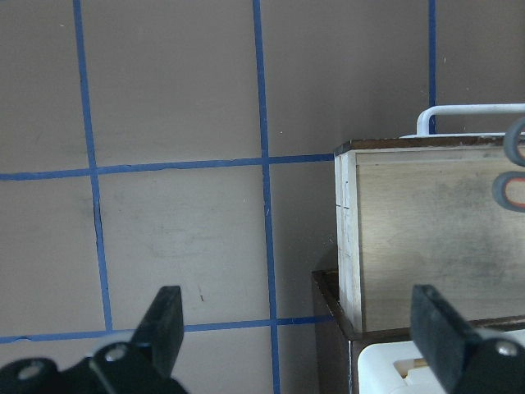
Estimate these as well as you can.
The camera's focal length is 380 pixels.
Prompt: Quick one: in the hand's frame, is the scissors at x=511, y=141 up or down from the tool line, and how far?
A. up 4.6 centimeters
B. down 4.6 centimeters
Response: A

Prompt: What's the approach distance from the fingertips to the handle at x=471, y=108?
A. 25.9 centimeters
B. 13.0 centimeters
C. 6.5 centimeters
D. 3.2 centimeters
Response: A

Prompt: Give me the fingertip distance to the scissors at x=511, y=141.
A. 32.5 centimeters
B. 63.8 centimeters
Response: A

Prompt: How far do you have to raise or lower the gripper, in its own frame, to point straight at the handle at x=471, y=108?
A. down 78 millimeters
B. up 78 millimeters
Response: B

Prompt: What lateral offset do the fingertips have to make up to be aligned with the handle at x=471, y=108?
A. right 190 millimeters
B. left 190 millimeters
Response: A

